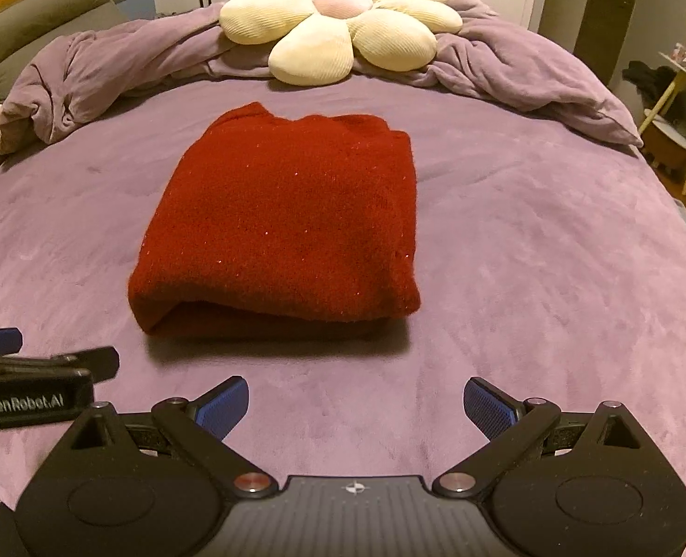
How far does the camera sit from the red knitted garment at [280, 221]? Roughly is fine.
10 in
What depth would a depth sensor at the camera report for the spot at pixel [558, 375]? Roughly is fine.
9 in
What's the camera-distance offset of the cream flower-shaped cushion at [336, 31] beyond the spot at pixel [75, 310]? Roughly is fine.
11 in
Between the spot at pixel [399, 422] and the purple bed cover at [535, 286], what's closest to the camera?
The spot at pixel [399, 422]
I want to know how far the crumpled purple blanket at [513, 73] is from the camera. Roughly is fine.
19 in
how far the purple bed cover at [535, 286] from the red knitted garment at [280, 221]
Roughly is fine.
9 in
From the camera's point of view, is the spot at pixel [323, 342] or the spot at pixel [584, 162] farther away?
The spot at pixel [584, 162]
